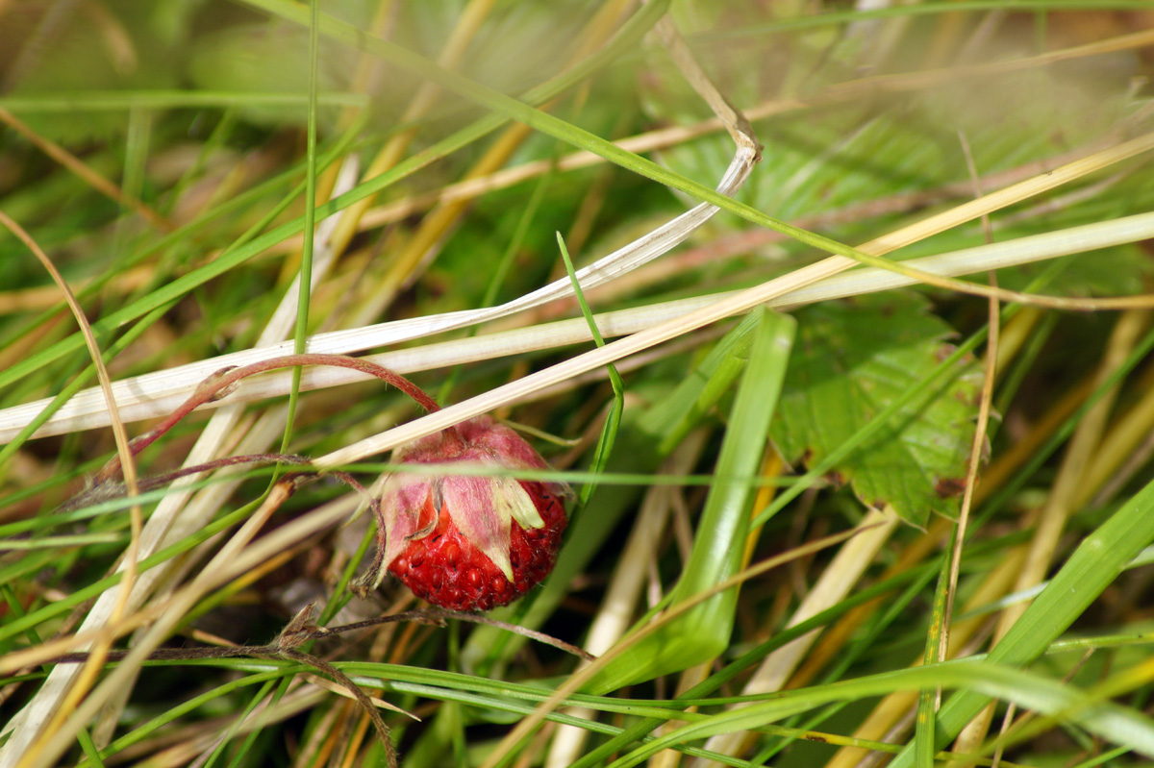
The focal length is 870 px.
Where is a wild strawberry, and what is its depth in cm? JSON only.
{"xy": [467, 520], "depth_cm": 5.9}
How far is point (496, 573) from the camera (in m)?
0.059
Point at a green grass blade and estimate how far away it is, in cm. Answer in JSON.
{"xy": [717, 524], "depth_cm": 5.2}
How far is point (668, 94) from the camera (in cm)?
8.9
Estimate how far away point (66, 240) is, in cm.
9.8
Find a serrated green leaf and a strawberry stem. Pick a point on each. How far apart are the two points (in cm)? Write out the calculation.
Serrated green leaf: pixel (865, 386), depth: about 8.0 cm
Strawberry stem: pixel (272, 363), depth: about 6.1 cm
Offset across the image: about 4.8 cm
Depth offset = 8.0 - 6.1 = 1.9 cm
Total distance = sqrt(offset across the image^2 + depth offset^2) = sqrt(4.8^2 + 1.9^2) = 5.2 cm
